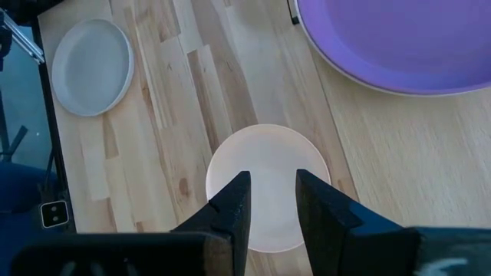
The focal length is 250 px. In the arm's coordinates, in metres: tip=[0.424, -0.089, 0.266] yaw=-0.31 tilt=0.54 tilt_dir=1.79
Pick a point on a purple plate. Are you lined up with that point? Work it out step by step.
Purple plate: at (410, 45)
Going straight down, the gripper lands at: (312, 169)
Gap right in the picture: about 0.092 m
Gap up in the picture: about 0.106 m
Picture right, in the arm's axes = (cos(yaw), sin(yaw)) = (cos(-0.31), sin(-0.31)) = (0.952, -0.305)
Picture up, in the arm's axes = (-sin(yaw), cos(yaw)) = (0.305, 0.952)
Move = gap right * picture right + gap up * picture up = 0.092 * (0.952, -0.305) + 0.106 * (0.305, 0.952) = (0.120, 0.073) m
New position = tip + move = (0.424, -0.089) + (0.120, 0.073) = (0.544, -0.016) m
Distance to move = sqrt(0.120^2 + 0.073^2) = 0.140 m
Lined up (within 0.02 m)? 0.140 >= 0.02, so no
